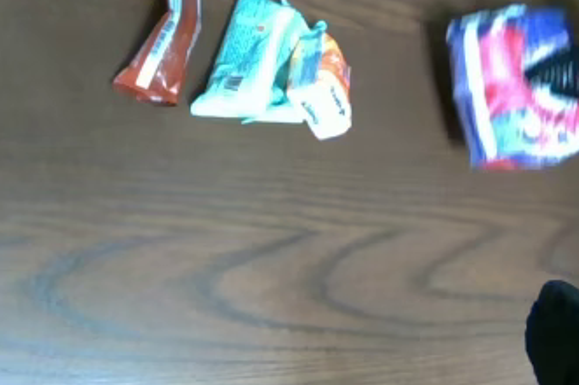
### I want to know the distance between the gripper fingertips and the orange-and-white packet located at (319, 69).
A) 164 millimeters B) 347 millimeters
B

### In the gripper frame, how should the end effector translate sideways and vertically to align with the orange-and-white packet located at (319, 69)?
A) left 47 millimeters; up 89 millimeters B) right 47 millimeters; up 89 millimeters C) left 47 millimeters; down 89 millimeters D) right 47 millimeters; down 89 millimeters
D

